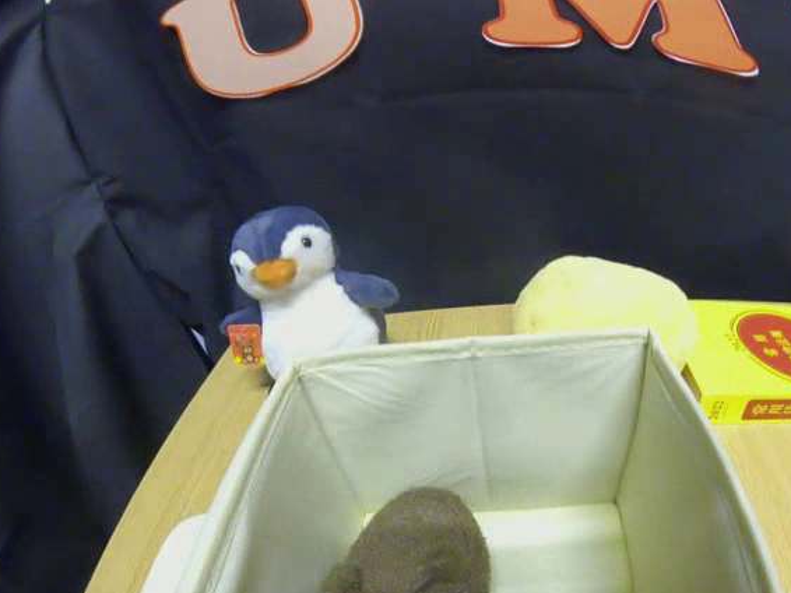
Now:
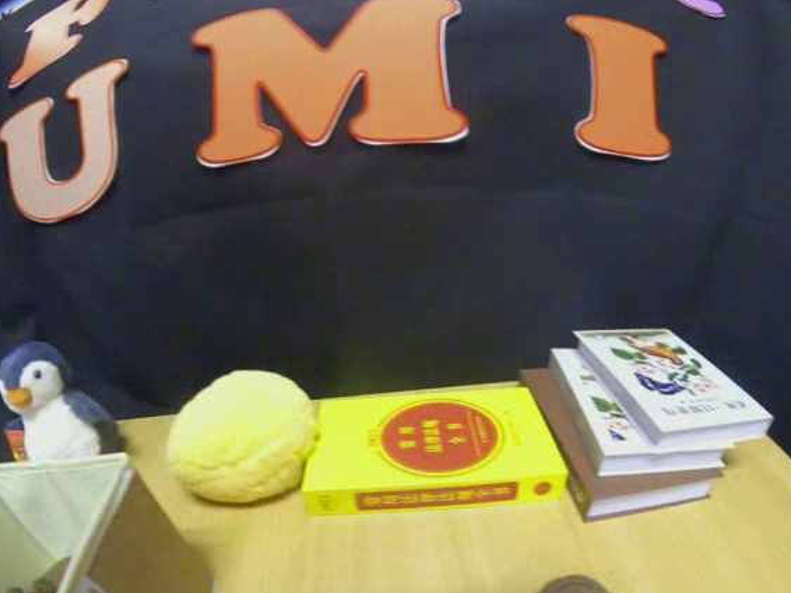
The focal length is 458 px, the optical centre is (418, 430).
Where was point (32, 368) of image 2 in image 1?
[299, 233]
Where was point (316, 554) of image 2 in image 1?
hidden
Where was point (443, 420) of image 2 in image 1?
[785, 332]
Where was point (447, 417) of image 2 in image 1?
[787, 330]
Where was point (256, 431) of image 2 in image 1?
[661, 319]
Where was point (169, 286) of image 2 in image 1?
[437, 167]
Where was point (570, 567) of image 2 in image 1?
out of view
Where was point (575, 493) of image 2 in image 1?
out of view
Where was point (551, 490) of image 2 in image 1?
out of view
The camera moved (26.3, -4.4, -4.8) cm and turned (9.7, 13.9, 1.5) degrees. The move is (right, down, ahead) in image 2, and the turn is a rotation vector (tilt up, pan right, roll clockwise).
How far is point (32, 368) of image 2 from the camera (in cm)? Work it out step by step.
Same point in image 1: (299, 233)
Lens distortion: too large to triangulate
Depth by eye: about 39.5 cm
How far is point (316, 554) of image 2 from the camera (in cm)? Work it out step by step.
Same point in image 1: hidden, so can't triangulate
Depth by eye: about 40.1 cm
